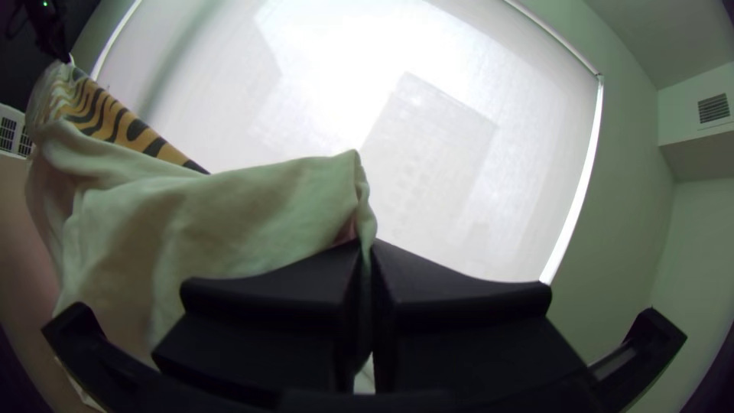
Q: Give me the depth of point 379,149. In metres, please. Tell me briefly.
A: The depth is 0.637 meters.
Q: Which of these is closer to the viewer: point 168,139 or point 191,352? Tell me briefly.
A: Pretty sure it's point 191,352.
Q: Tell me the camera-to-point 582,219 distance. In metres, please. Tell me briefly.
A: I'd estimate 0.613 meters.
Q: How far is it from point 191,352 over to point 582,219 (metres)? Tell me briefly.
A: I get 0.921 meters.
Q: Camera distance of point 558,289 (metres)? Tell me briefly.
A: About 0.602 meters from the camera.
